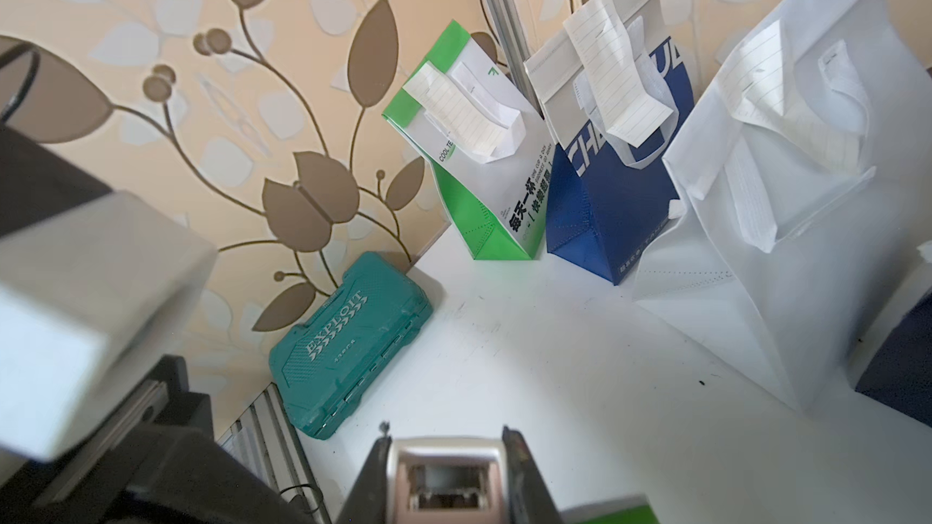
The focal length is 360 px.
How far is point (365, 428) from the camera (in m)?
0.491
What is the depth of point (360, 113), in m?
0.588
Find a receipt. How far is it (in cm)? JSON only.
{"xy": [633, 113], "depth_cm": 36.1}
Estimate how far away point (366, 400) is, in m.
0.520
